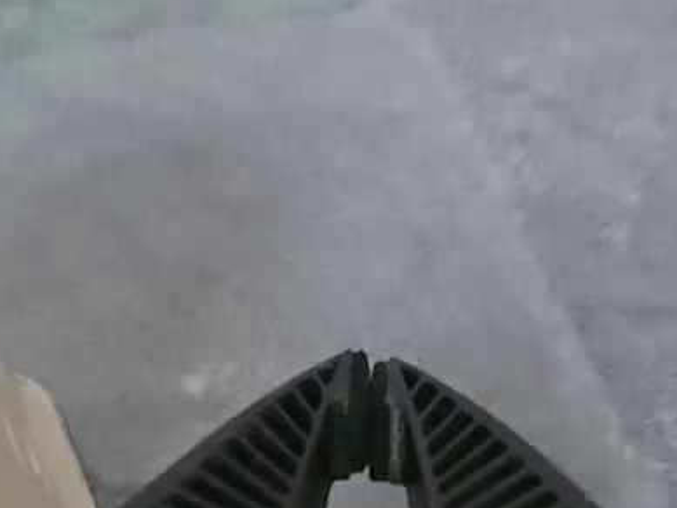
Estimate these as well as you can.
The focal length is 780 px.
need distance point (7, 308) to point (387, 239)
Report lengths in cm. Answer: Looks like 12.0 cm.
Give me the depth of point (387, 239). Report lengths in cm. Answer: 27.2 cm.
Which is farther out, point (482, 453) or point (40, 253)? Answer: Point (40, 253), I'd say.
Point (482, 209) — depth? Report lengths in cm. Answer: It's roughly 28.1 cm from the lens.
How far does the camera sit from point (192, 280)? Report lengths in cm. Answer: Point (192, 280) sits about 26.1 cm away.
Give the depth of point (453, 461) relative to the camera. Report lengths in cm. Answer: I'd estimate 10.6 cm.
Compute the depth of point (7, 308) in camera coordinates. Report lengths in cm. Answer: The camera is 25.4 cm from point (7, 308).
